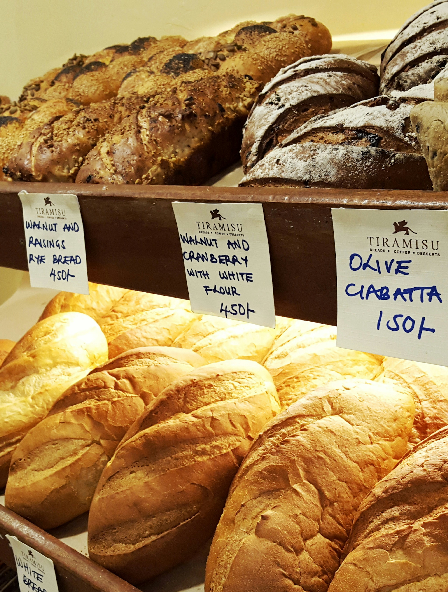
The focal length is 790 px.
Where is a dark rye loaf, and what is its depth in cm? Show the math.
Pixel: (350, 151)
Edge pixels: (241, 181), (415, 138)
Span in the image = sqrt((415 - 241)**2 + (181 - 138)**2) = 179 px
True span ~ 19.0 cm
Depth = focal length * true span / span in the image = 790 * 19.0 / 179 = 83.9 cm
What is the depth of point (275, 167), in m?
0.86
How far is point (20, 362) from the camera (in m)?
1.21
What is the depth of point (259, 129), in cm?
100.1
